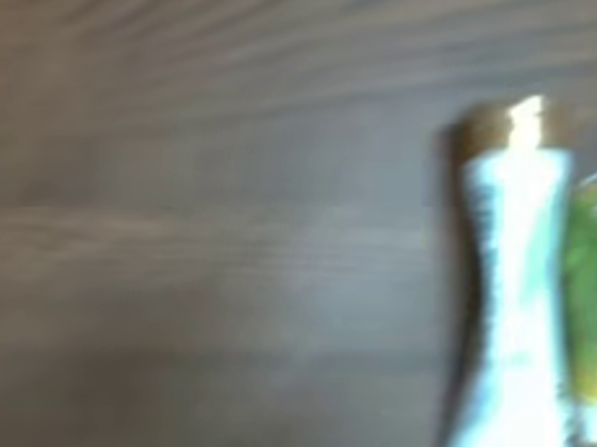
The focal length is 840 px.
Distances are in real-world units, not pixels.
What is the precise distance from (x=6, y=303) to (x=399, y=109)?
226mm

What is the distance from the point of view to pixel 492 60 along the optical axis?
1.477 ft

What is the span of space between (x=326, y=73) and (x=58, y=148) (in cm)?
14.5

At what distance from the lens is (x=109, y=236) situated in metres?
0.436

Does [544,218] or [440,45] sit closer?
[544,218]

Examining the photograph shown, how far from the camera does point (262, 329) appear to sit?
0.433 m

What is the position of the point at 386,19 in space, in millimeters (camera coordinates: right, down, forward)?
(47, -109, 452)

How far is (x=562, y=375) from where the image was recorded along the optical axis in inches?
15.81

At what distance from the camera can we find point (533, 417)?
38.9 centimetres

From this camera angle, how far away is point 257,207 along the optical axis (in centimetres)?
43.9

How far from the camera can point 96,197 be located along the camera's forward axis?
0.438 meters

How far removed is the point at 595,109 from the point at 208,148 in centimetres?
20.8

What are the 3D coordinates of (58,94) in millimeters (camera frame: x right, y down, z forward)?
(-123, -66, 444)

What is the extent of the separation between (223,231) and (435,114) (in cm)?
12.8

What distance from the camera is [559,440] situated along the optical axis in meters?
0.393

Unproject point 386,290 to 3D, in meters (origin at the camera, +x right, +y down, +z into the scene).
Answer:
(0.046, 0.035, 0.436)

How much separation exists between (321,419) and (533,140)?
17.5 cm

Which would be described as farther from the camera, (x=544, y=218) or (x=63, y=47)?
(x=63, y=47)

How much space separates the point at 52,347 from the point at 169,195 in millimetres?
97

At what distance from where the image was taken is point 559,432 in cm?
39.2
